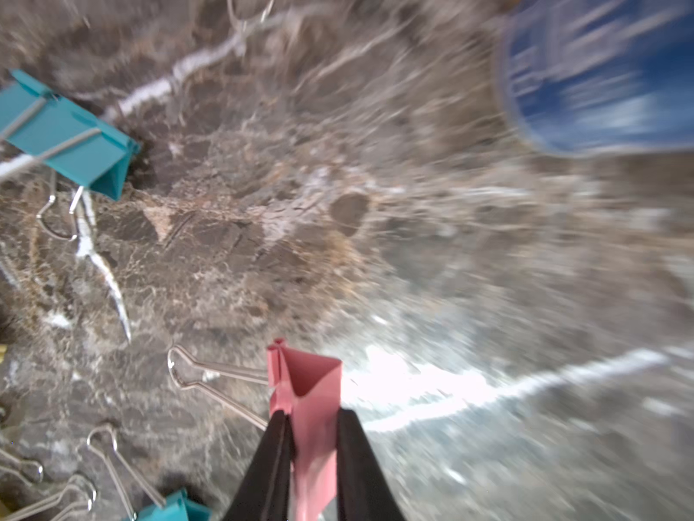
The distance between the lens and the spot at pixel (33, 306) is 5 inches.
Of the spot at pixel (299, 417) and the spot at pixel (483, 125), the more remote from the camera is the spot at pixel (483, 125).
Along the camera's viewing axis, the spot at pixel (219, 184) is 5 inches out.
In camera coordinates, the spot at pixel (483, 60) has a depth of 4 inches.
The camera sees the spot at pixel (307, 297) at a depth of 5 inches.
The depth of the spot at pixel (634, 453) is 6 inches.
